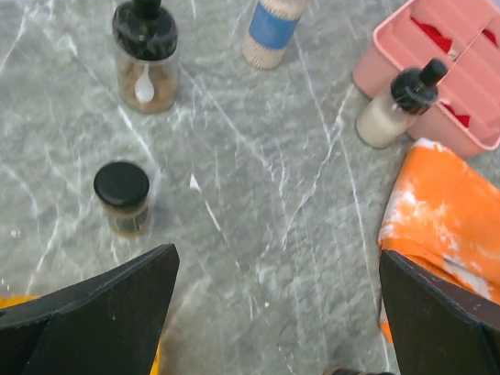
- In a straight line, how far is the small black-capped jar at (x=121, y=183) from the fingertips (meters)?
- 0.19 m
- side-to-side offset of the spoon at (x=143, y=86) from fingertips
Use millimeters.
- 159 mm left
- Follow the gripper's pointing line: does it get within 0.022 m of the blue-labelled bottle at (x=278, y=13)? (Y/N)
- N
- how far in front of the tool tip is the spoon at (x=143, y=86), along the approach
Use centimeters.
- 27 cm
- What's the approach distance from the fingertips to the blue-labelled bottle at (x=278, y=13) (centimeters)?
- 37 cm
